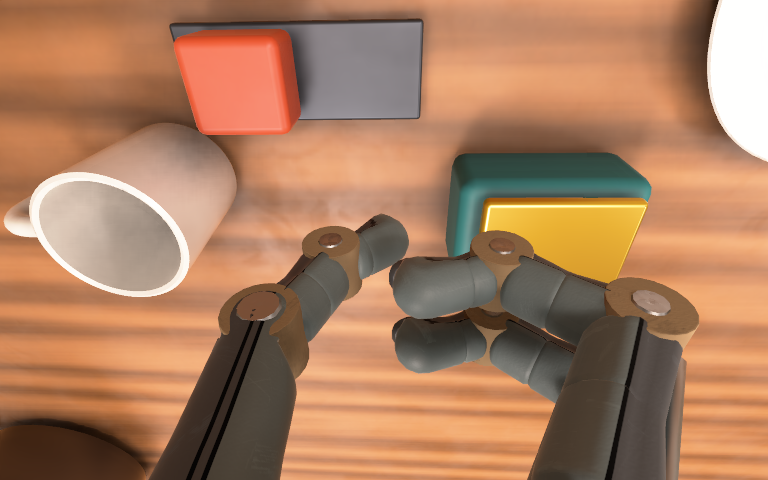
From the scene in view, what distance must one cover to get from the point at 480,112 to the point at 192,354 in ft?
1.049

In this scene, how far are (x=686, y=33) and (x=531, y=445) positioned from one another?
40.4 cm

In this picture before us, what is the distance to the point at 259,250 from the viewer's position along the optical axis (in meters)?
0.283

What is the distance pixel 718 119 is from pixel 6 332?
1.803 feet

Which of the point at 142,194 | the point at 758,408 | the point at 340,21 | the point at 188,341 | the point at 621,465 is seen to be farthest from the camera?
the point at 758,408

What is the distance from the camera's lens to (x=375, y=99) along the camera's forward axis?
21.3 centimetres

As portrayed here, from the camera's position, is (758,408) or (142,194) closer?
(142,194)

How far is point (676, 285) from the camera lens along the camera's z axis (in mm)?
291

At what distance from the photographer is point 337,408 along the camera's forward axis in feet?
1.295

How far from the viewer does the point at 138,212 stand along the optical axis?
0.791ft

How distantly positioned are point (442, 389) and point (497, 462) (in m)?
0.157

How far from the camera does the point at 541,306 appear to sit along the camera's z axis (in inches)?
2.98

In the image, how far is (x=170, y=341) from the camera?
343 mm

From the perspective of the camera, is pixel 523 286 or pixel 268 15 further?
pixel 268 15

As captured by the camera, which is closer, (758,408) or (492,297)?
(492,297)

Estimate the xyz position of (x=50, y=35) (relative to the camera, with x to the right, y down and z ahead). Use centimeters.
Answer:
(-17.8, -10.9, 20.5)

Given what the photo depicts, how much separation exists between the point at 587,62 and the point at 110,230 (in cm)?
28.1

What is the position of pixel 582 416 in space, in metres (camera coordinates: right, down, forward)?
(0.027, 0.024, 0.052)

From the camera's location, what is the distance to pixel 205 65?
0.569 feet

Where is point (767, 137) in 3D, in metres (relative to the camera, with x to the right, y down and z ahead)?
(0.207, -0.055, 0.207)

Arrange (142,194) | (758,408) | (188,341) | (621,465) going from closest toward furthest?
1. (621,465)
2. (142,194)
3. (188,341)
4. (758,408)

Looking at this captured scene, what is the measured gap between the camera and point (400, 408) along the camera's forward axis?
0.392m
